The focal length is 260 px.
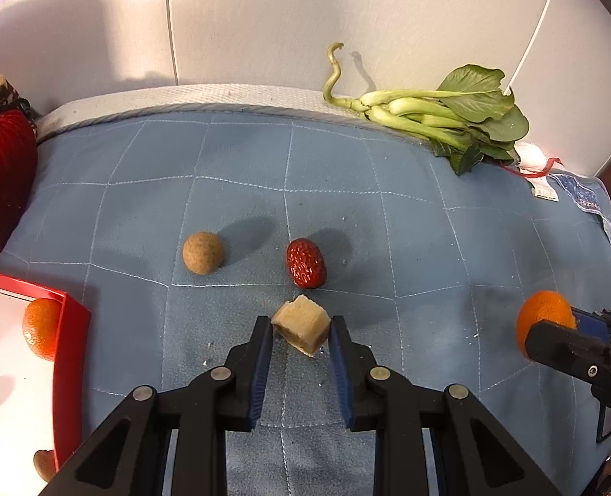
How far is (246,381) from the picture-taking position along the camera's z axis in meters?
0.072

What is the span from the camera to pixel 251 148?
18.8cm

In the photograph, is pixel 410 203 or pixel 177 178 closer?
pixel 177 178

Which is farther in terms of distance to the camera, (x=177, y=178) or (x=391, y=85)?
(x=391, y=85)

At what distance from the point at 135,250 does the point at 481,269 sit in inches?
9.45

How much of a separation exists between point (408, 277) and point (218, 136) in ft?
0.578

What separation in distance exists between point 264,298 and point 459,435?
0.112 metres

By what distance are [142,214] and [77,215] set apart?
63mm

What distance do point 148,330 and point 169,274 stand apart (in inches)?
1.36

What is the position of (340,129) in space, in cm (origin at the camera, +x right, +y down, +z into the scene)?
(3.2, -10.6, 21.7)

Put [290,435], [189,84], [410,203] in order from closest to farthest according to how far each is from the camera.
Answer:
[290,435] → [410,203] → [189,84]

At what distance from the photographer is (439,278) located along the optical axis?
6.26 inches

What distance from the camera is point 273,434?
0.340 feet

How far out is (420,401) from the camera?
0.208ft

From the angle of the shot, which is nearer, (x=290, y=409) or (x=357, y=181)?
(x=290, y=409)

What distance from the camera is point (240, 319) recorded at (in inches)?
5.12

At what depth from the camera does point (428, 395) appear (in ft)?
0.213

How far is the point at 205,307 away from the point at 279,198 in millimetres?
83

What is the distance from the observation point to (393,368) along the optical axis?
5.04 inches

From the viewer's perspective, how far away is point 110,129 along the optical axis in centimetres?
18.4

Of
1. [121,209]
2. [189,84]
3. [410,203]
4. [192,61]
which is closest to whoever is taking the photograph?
[121,209]

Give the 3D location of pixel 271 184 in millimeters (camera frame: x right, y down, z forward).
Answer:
(-23, -43, 173)

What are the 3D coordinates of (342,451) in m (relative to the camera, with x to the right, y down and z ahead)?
(0.019, 0.103, 0.103)
